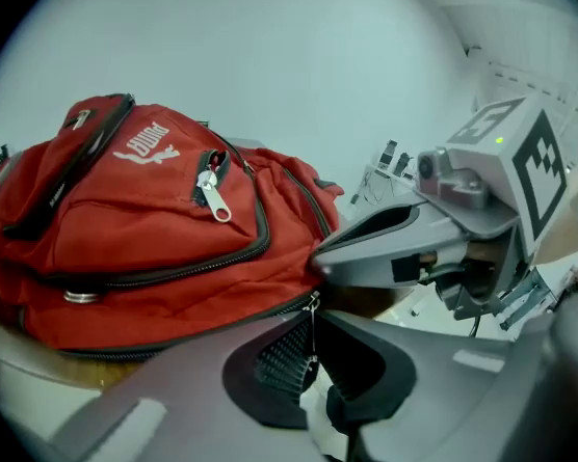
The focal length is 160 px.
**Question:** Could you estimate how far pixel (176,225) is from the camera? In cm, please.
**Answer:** ~9.3 centimetres

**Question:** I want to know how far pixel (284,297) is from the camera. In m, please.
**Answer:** ~0.108 metres

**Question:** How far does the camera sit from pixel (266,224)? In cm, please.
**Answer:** ~16.6 centimetres

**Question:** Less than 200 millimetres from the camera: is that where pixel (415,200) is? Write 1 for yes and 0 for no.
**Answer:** 1

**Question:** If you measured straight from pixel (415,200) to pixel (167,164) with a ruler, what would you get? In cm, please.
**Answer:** ~19.5 centimetres

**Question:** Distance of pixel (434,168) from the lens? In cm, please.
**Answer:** ~8.1 centimetres

